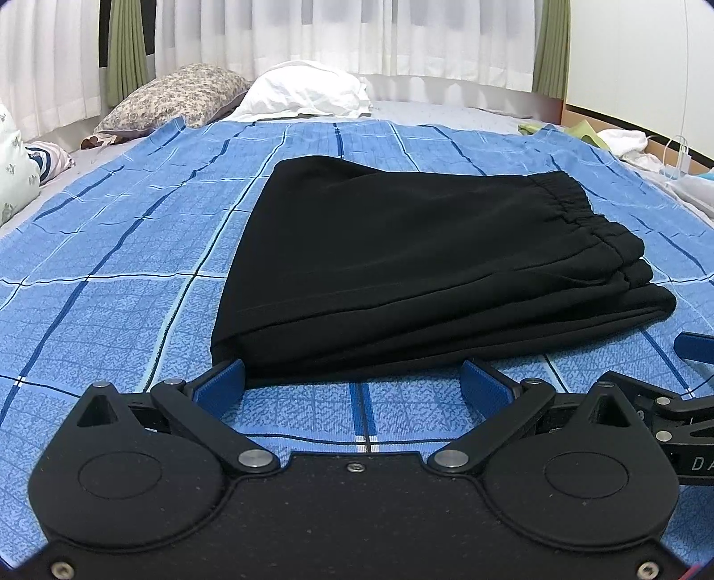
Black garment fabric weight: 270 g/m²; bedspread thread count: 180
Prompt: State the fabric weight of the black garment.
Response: 270 g/m²

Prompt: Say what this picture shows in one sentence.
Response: A folded black garment lies on a bed with a blue checked cover, in front of a black gripper with blue pads.

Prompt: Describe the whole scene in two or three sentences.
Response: A bed with a blue checked cover fills most of the view, with a folded black garment on it and pillows toward the back and left. White curtains with green drapes hang behind the bed, and some loose items lie along the right side. A black gripper with blue pads is in the foreground.

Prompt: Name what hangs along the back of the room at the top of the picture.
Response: White and green curtains

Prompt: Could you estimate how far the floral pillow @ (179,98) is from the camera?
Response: 83.6 centimetres

